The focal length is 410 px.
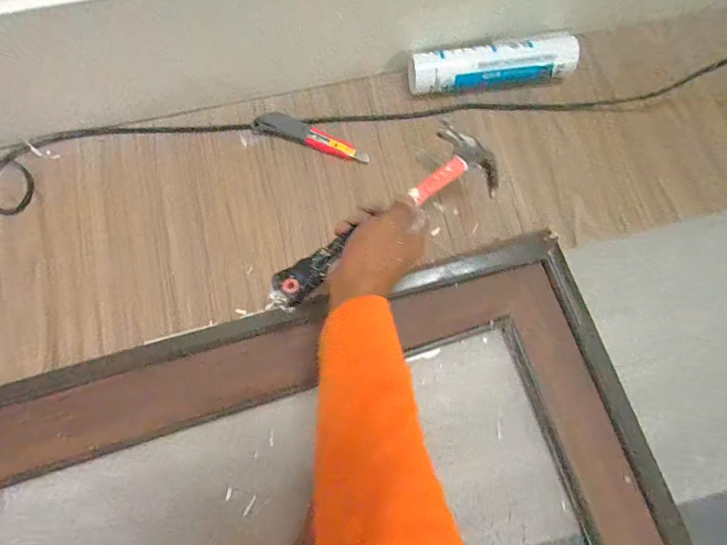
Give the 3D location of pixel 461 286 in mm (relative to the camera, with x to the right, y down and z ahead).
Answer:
(127, 19, 532)

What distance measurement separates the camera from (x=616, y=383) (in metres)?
0.467

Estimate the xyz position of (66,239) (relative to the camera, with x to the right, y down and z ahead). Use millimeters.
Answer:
(-379, -42, 521)

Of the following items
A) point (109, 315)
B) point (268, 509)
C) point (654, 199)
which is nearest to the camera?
point (268, 509)

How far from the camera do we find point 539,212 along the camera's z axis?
53.0 cm

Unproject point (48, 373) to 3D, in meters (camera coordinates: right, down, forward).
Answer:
(-0.372, 0.119, 0.481)

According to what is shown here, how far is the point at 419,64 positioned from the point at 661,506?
57.9 cm

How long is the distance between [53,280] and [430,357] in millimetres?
474

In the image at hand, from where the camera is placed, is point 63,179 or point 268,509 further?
point 63,179

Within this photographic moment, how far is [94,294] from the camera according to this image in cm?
50.5

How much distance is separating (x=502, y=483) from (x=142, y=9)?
2.328 ft

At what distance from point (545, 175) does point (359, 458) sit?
0.454m

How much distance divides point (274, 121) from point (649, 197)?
20.10 inches

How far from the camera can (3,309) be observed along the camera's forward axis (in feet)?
1.636

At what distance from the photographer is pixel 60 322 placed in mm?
496

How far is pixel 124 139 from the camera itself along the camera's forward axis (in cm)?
54.6

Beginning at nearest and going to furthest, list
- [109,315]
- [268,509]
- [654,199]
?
[268,509] < [109,315] < [654,199]

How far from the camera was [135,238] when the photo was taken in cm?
51.9

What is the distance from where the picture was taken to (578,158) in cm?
55.9

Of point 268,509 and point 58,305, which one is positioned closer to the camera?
point 268,509

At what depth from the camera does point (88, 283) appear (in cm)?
50.9

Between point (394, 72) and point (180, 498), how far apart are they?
1.956 feet

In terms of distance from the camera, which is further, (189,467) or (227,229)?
(227,229)
